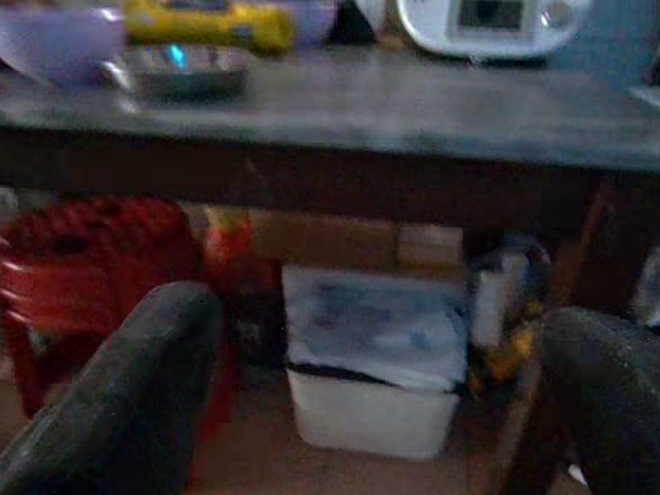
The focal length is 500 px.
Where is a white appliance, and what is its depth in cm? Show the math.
Position in the image: (477, 26)
Edge pixels: (403, 26), (579, 26)
Size in the image = 579 - 403 = 176 px
Physical size ~ 24.9 cm
Depth = focal length * physical size / size in the image = 500 * 24.9 / 176 = 70.7 cm
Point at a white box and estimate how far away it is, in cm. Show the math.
Position in the image: (352, 414)
Edge pixels: (295, 405), (447, 429)
Size in the image = sqrt((447 - 295)**2 + (429 - 405)**2) = 154 px
Physical size ~ 28.7 cm
Depth = focal length * physical size / size in the image = 500 * 28.7 / 154 = 93.2 cm
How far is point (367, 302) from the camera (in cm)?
96.0
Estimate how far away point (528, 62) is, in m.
0.716
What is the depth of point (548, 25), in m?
0.701
